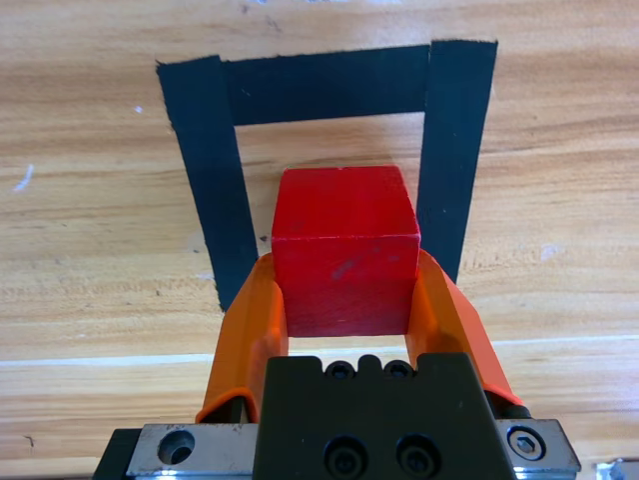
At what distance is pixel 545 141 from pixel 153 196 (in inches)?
5.46

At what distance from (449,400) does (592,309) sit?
0.147 meters

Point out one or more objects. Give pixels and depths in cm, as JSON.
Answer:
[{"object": "red cube", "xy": [344, 251], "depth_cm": 10.5}]

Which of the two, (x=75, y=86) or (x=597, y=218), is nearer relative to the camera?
(x=75, y=86)

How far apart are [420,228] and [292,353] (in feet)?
0.288

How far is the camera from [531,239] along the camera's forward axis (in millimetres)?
153

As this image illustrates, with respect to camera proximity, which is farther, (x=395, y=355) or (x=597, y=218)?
(x=395, y=355)

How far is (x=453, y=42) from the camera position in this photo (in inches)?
4.52

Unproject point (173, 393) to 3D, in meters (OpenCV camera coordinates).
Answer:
(-0.077, 0.080, 0.208)

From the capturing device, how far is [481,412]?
0.214ft

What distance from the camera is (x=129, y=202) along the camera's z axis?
14.4cm

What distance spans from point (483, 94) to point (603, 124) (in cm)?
4.3

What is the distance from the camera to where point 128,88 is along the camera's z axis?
122 mm

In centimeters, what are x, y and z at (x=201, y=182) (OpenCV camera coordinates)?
(-4.2, -2.2, 14.0)

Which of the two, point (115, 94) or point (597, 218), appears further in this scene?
point (597, 218)

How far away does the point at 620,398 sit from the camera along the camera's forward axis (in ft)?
0.691

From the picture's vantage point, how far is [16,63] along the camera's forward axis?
0.118 metres

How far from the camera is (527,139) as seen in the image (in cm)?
13.1
